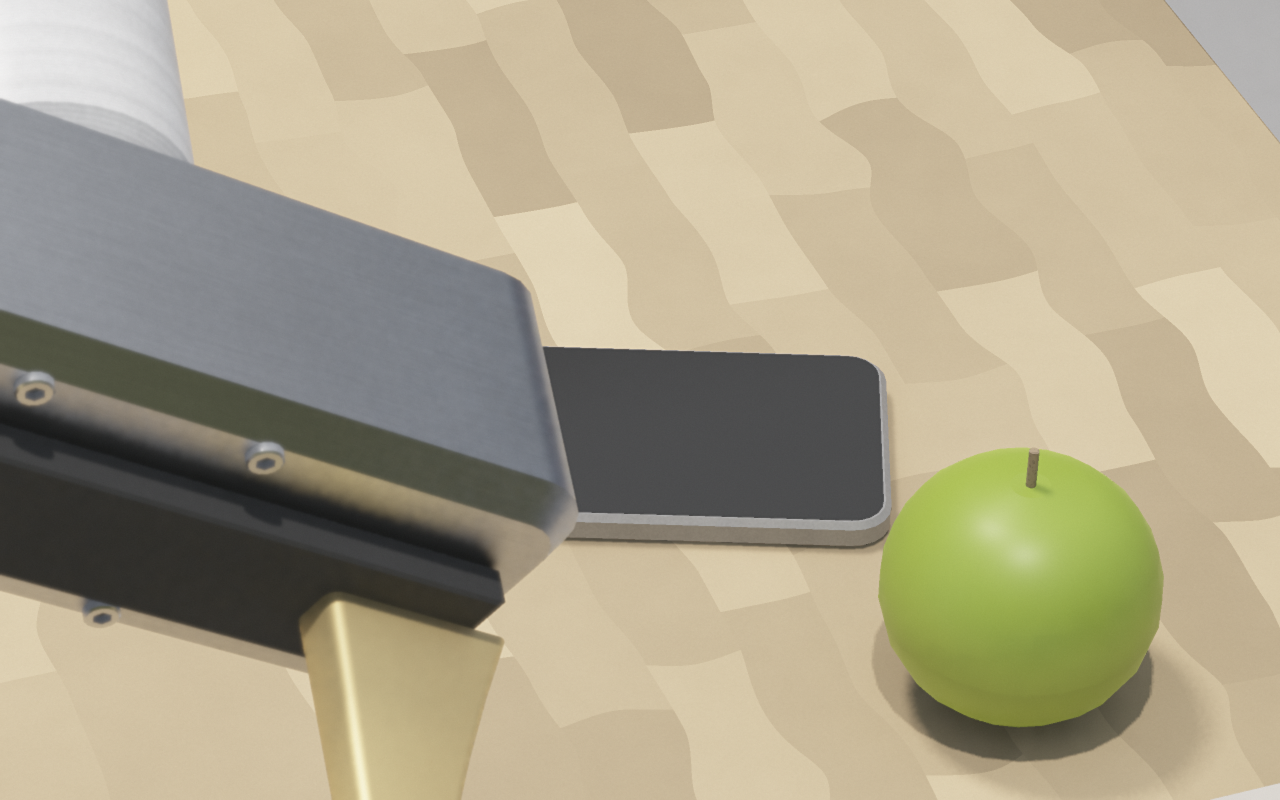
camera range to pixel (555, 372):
45.3 inches
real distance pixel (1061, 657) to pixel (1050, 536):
1.1 inches
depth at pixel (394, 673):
22.3 inches
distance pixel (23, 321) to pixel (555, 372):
24.7 inches
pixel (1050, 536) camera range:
40.2 inches
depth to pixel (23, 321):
20.8 inches
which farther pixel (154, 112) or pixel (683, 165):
Pixel (683, 165)
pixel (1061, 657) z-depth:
40.3 inches
